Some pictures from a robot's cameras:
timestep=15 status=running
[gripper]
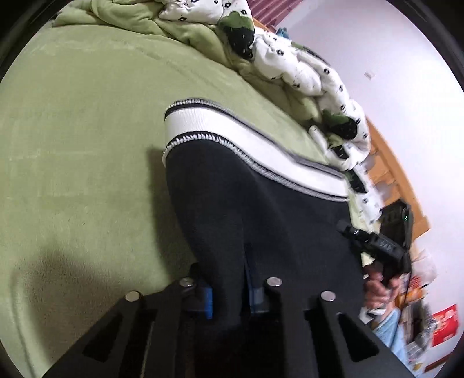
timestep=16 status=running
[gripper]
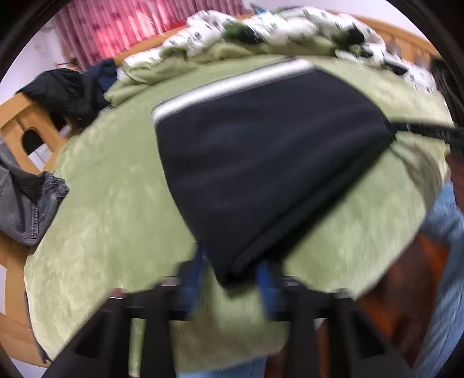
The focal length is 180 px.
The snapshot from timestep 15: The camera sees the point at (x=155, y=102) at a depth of 19.2 cm.
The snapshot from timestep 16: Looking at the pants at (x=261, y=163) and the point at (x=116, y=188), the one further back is the point at (x=116, y=188).
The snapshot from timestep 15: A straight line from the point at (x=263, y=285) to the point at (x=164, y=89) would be 27.7 cm long.
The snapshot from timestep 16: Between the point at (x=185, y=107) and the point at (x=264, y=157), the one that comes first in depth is the point at (x=264, y=157).
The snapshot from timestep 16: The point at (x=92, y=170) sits 30.4 cm from the camera.
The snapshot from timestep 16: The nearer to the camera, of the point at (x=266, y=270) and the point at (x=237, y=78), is the point at (x=266, y=270).
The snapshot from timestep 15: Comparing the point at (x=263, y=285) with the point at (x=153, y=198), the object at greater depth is the point at (x=153, y=198).
